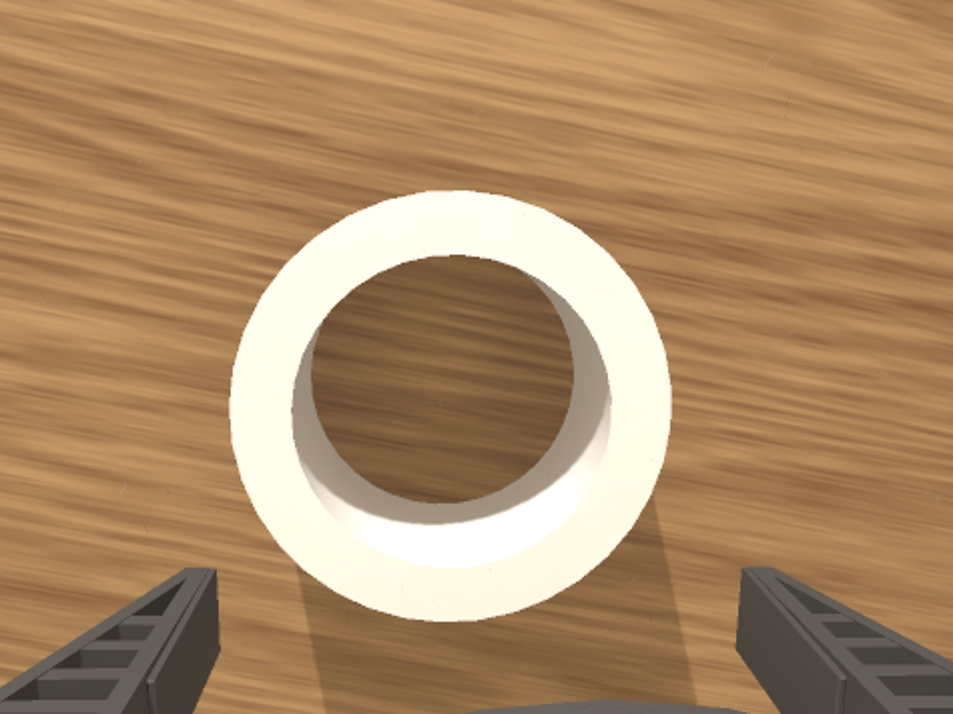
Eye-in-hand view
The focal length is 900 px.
**How far away along the pointing direction is the roll of tape at (492,530) from the gripper fingertips? In mm, please.**
93 mm

**quick check: point (911,317) left or right of the tool tip**
right

**how far is point (169,458) in front of gripper along the direction its pointing
In mm, please.**
120 mm

**Which direction, left or right, aligns the end effector with point (404,347)?**
left

**lateral delta fingertips to the roll of tape at (492,530)
In mm, please.**
10 mm right

**For alignment with point (169,458), what lateral step should the arm take? In mm, please.**
82 mm left

**What forward advance puts the fingertips level with point (911,317)? In mm, please.**
124 mm

